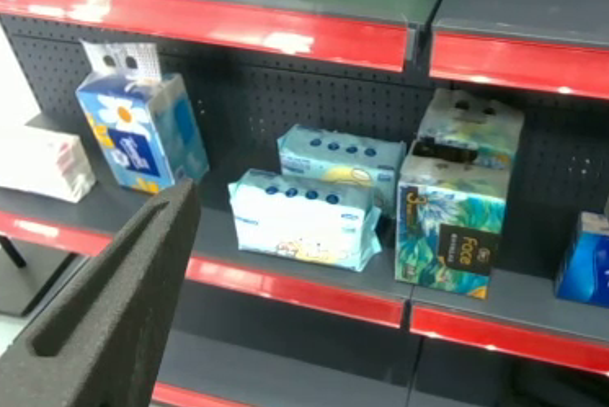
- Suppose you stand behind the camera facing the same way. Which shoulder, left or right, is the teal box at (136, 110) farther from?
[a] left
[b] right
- [b]
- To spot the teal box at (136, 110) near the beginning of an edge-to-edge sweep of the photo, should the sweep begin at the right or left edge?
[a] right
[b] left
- [b]
